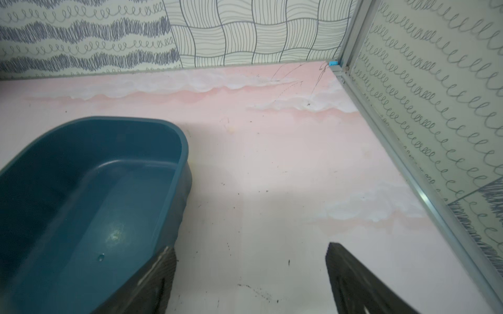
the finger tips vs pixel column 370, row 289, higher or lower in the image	Higher.
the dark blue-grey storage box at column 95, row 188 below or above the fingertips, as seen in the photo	Above.
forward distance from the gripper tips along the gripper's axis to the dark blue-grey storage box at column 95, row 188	12 centimetres.
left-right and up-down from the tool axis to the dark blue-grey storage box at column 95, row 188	Left 20 centimetres, down 5 centimetres.
